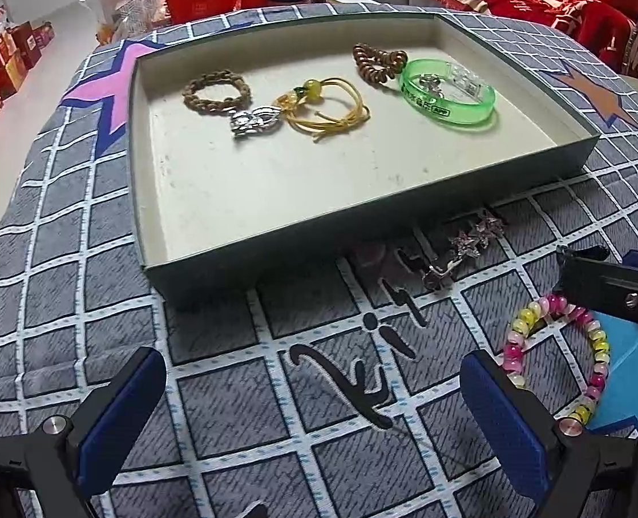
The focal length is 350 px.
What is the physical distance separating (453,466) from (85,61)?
0.484m

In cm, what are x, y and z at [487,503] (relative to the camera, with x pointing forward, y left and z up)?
(10.1, -6.6, -9.6)

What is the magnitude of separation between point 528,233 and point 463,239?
4.9cm

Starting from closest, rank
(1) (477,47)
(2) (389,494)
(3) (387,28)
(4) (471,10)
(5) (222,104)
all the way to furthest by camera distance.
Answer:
(2) (389,494) → (5) (222,104) → (1) (477,47) → (3) (387,28) → (4) (471,10)

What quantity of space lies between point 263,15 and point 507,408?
1.413 ft

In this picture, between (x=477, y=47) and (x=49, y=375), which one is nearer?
(x=49, y=375)

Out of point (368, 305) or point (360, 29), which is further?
point (360, 29)

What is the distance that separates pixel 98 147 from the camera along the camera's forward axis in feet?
0.679

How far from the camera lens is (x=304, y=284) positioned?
15.2cm

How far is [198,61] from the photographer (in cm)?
23.7

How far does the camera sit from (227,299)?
0.147m

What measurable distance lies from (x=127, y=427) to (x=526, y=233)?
20.1cm

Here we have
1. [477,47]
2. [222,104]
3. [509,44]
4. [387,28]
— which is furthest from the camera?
[509,44]

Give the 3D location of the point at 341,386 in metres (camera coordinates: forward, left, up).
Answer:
(0.128, -0.009, -0.049)

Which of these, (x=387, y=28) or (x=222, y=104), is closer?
(x=222, y=104)

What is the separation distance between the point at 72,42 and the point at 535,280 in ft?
9.993

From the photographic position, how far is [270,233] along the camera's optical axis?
0.125 meters

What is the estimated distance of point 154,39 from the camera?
316mm

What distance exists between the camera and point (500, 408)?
0.080 m

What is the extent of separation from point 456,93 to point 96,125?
28.6 cm

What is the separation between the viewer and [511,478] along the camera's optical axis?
68 mm

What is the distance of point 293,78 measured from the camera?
0.244m

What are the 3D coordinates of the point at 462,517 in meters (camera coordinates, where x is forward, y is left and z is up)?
(0.099, -0.055, -0.098)
